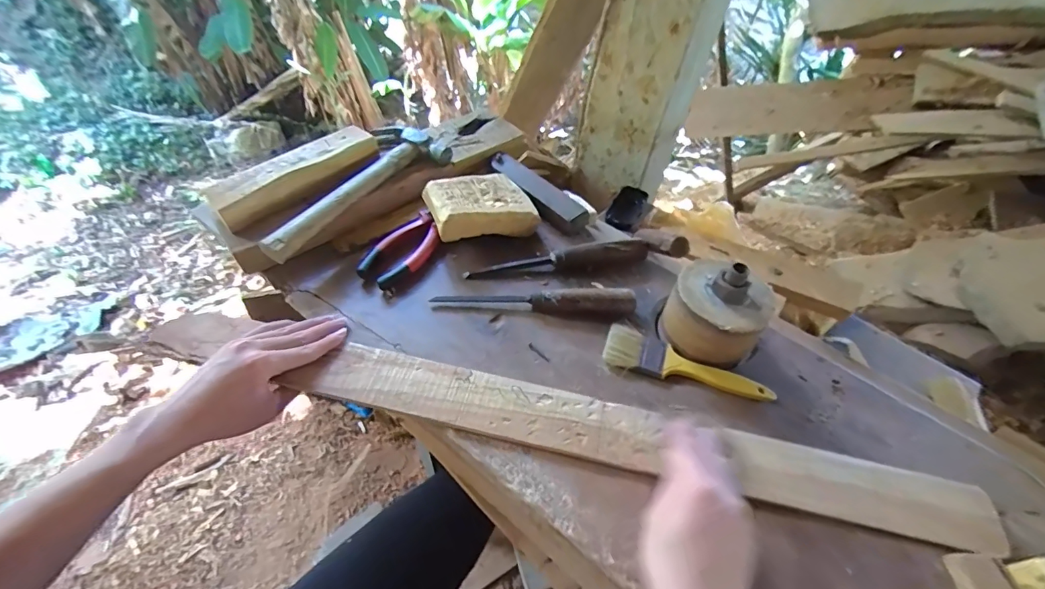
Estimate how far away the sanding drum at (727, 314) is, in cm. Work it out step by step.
Opposite edges: (745, 264), (684, 357)
Physical span parallel to the image plane ~ 12.1 cm
Span in the image = sqrt((745 - 684)**2 + (357 - 264)**2) = 111 px
Focal length ~ 440 px
Depth = focal length * physical span / span in the image = 440 * 12.1 / 111 = 48.0 cm
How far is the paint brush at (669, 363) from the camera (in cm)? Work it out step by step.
Opposite edges: (603, 349), (776, 394)
Physical span parallel to the image plane ~ 19.5 cm
Span in the image = sqrt((776 - 603)**2 + (394 - 349)**2) = 179 px
Depth = focal length * physical span / span in the image = 440 * 19.5 / 179 = 47.9 cm
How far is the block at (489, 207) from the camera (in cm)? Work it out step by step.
Opposite edges: (429, 211), (532, 203)
Physical span parallel to the image plane ~ 14.1 cm
Span in the image = sqrt((532 - 429)**2 + (211 - 203)**2) = 103 px
Depth = focal length * physical span / span in the image = 440 * 14.1 / 103 = 60.2 cm
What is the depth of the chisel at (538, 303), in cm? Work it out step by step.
Opposite edges: (435, 297), (637, 305)
Physical span parallel to the image plane ~ 23.8 cm
Span in the image = sqrt((637 - 435)**2 + (305 - 297)**2) = 202 px
Depth = focal length * physical span / span in the image = 440 * 23.8 / 202 = 51.8 cm
